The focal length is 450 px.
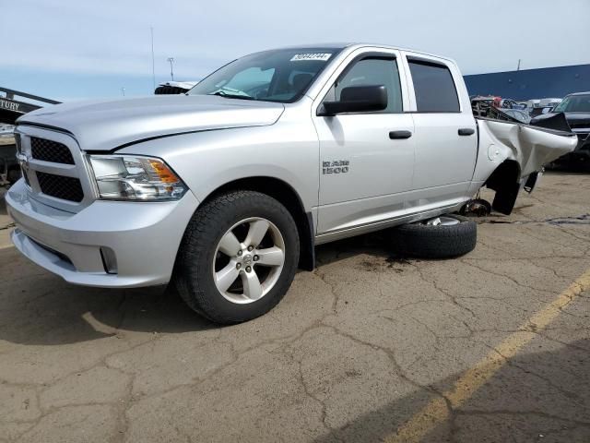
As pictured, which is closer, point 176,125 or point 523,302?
point 176,125

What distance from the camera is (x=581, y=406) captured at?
7.16 ft

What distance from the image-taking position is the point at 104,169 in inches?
93.4

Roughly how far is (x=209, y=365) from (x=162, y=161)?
45.2 inches

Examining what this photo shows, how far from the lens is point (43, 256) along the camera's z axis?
267cm

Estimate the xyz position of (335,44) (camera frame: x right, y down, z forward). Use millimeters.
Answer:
(318, -1400, 3598)

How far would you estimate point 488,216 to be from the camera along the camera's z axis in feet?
20.1

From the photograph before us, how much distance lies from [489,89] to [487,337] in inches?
1936

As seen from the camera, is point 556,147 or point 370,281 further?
point 556,147

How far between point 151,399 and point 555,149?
17.5ft

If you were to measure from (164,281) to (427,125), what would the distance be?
254cm

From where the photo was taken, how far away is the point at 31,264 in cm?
402

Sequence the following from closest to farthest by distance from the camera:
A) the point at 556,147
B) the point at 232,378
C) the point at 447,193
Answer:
the point at 232,378
the point at 447,193
the point at 556,147

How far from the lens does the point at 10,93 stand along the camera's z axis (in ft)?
22.6

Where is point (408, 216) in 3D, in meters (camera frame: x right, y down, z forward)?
(1.00, -0.04, 3.97)

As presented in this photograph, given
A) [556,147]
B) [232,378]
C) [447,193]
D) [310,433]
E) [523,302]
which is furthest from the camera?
[556,147]

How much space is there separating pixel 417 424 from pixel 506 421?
1.37 feet

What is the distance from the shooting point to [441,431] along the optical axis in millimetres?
2033

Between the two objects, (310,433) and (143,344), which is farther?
(143,344)

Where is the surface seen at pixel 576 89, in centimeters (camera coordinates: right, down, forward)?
(2475, -1155, 3988)

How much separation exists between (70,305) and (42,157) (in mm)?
1118

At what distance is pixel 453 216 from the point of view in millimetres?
4641

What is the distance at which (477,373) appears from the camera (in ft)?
8.07
